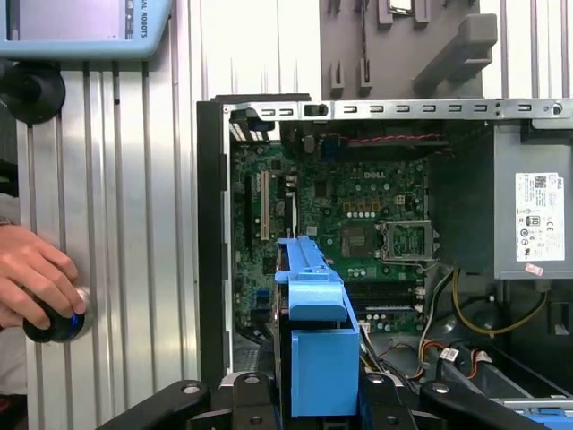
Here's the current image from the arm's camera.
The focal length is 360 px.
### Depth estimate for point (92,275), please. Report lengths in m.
Around 0.477m.

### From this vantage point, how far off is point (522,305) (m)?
Around 0.424m.

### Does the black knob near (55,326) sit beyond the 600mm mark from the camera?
No.

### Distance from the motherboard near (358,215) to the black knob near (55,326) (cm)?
Around 39.6cm.

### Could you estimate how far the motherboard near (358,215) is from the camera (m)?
Around 0.447m.

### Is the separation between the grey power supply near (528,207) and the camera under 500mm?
Yes.

